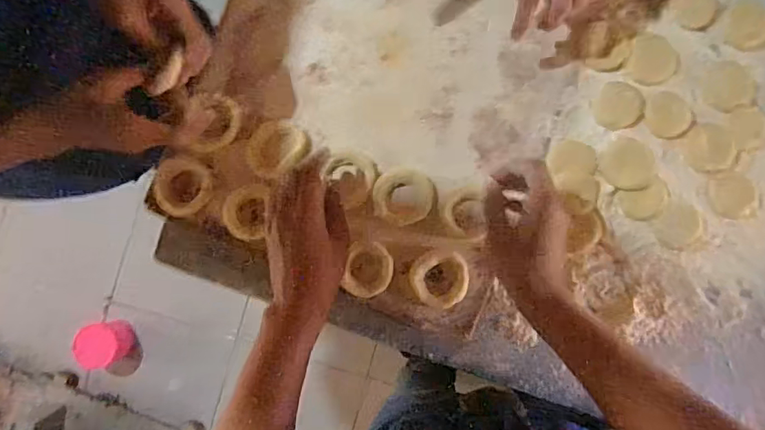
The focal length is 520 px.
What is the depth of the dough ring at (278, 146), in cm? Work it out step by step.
Edges: (250, 168), (302, 128)
True size ~ 7.8 cm
Size in the image = sqrt((302 - 250)**2 + (168 - 128)**2) = 66 px
Depth = focal length * true size / size in the image = 520 * 7.8 / 66 = 61.5 cm
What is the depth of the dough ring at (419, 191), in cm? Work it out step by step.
Edges: (372, 194), (436, 194)
True size ~ 7.5 cm
Size in the image = 436 - 372 = 64 px
Depth = focal length * true size / size in the image = 520 * 7.5 / 64 = 60.9 cm
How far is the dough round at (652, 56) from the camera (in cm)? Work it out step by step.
Edges: (626, 64), (679, 64)
True size ~ 6.1 cm
Size in the image = 679 - 626 = 53 px
Depth = focal length * true size / size in the image = 520 * 6.1 / 53 = 59.8 cm
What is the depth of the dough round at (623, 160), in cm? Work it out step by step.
Edges: (598, 163), (655, 163)
True size ~ 6.4 cm
Size in the image = 655 - 598 = 57 px
Depth = focal length * true size / size in the image = 520 * 6.4 / 57 = 58.4 cm
